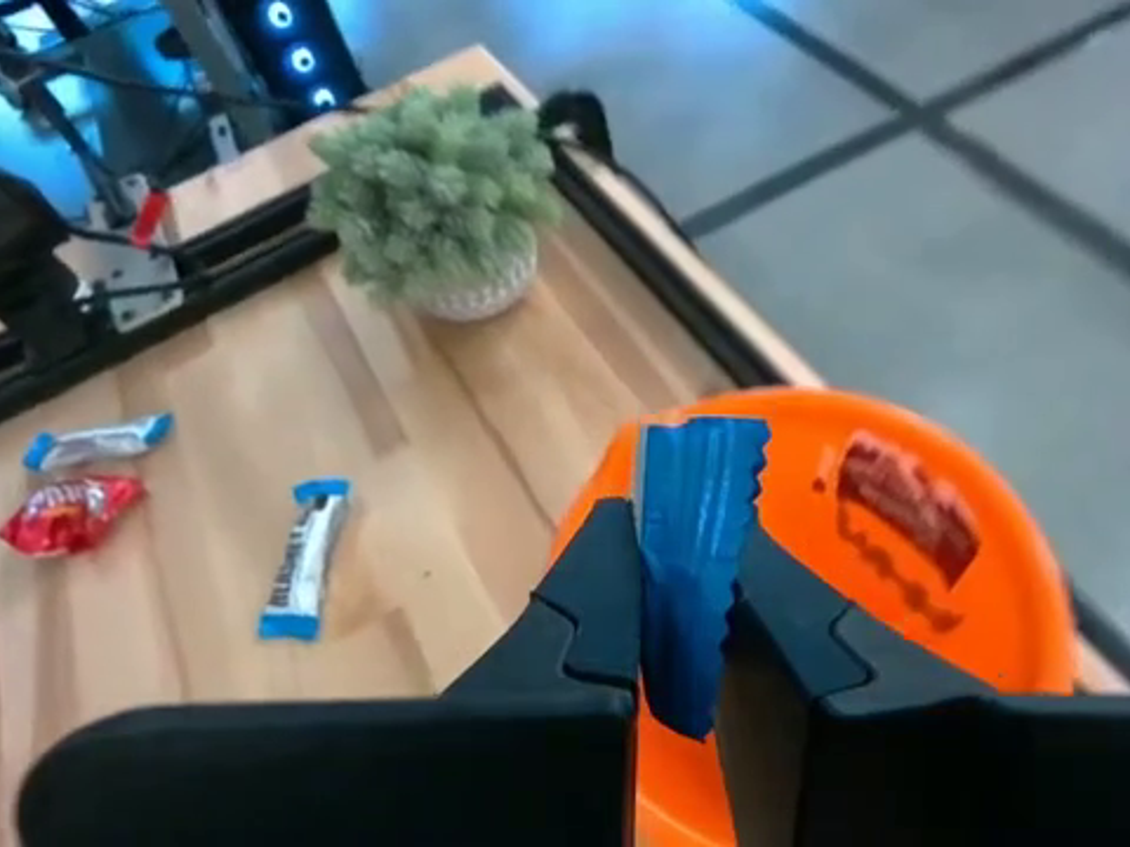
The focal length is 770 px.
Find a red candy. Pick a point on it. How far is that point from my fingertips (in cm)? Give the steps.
Where the fingertips would meet: at (692, 550), depth ≈ 10.9 cm
Red candy: at (60, 525), depth ≈ 46.0 cm
Ahead = object depth - fingertip depth = 46.0 - 10.9 = 35.1 cm
Right of the fingertips ≈ -34.8 cm
Down from the fingertips ≈ 4.6 cm
Distance = √(ahead² + right² + down²) = √(35.1² + (-34.8)² + 4.6²) = 49.6 cm
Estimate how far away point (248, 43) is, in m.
1.830
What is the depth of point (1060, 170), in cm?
165.4
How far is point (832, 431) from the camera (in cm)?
29.6
